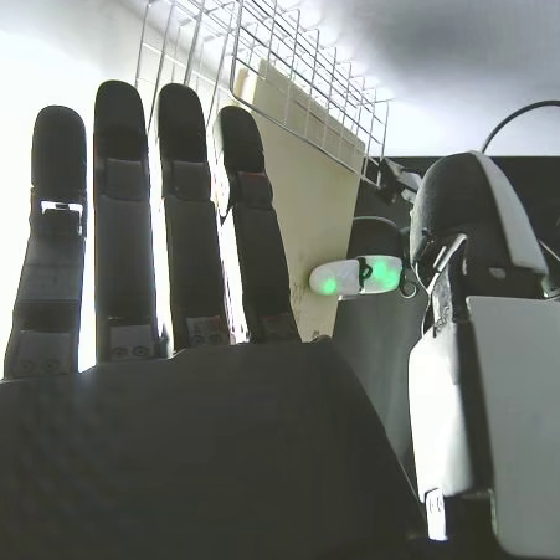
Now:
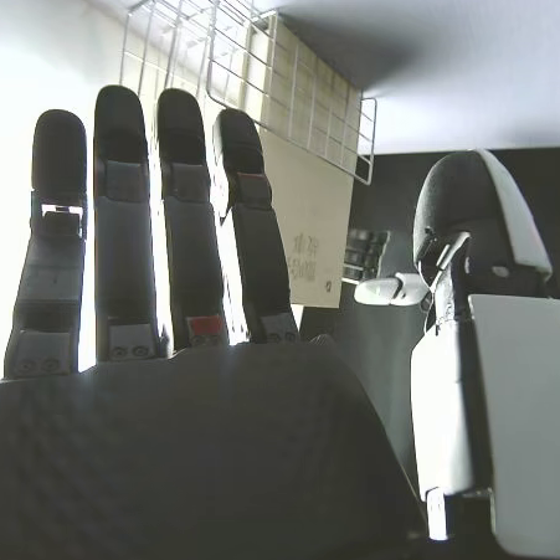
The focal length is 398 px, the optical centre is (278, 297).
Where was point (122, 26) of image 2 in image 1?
[140, 18]
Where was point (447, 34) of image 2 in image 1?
[466, 40]
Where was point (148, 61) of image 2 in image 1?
[167, 54]
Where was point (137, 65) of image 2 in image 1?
[155, 57]
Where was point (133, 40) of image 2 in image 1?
[151, 32]
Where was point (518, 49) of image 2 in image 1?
[535, 58]
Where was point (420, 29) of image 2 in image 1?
[440, 34]
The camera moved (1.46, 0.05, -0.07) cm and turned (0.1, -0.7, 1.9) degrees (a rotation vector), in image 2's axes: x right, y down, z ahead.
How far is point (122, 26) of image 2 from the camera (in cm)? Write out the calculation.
Match in image 1: (140, 18)
Lens distortion: too large to triangulate
Depth ≈ 38.4 cm
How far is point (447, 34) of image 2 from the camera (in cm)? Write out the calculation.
Match in image 1: (466, 40)
Lens distortion: too large to triangulate
Depth ≈ 34.3 cm
